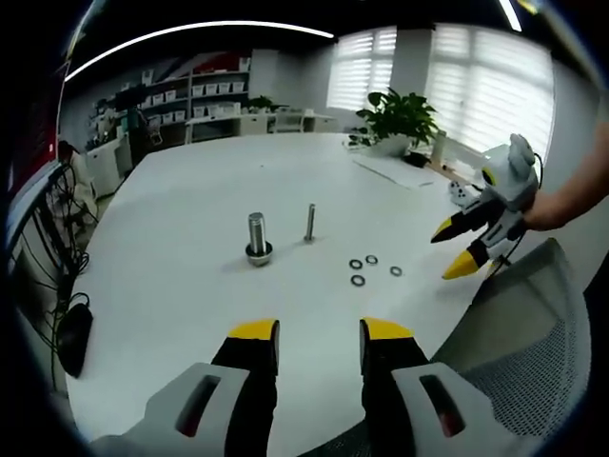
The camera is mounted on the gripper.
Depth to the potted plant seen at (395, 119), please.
31.3 inches
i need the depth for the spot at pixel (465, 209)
9.2 inches
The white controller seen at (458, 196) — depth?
20.2 inches
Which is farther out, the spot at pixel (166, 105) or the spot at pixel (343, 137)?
the spot at pixel (166, 105)
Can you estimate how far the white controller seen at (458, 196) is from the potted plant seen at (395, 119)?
20.1 inches
